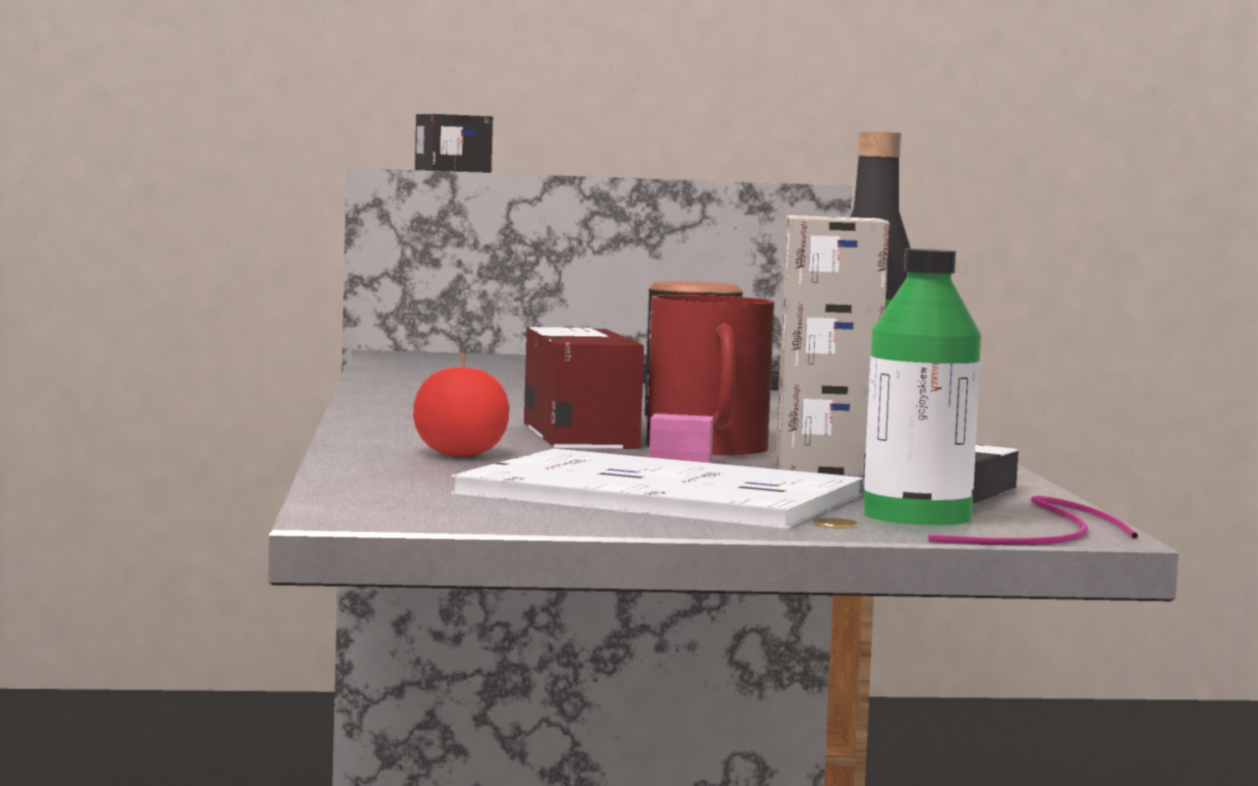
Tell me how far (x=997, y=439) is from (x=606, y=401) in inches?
107.30

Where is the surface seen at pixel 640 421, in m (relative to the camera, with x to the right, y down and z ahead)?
(0.008, 0.020, 1.551)

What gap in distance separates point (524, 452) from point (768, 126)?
2622mm

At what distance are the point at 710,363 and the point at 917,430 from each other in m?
0.292

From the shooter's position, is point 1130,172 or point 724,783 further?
point 1130,172

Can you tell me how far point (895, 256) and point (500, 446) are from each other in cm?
30.9

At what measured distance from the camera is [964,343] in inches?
49.66

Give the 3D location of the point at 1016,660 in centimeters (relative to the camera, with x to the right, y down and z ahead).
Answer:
(75.4, 52.1, 422.4)

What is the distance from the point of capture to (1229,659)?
14.006 ft

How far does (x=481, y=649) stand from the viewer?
228.3 centimetres

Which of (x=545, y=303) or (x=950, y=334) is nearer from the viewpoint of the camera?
(x=950, y=334)

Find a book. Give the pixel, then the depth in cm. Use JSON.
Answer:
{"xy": [662, 486], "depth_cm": 130.3}

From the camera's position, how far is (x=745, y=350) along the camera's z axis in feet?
5.032

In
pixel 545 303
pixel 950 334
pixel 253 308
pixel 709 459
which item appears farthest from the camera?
pixel 253 308

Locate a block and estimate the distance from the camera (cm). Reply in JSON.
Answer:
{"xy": [681, 437], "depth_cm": 145.9}

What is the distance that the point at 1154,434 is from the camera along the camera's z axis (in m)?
4.202

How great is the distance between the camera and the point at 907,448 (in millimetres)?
1264

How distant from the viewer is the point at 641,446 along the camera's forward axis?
1.567m

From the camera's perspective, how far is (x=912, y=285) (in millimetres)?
1273
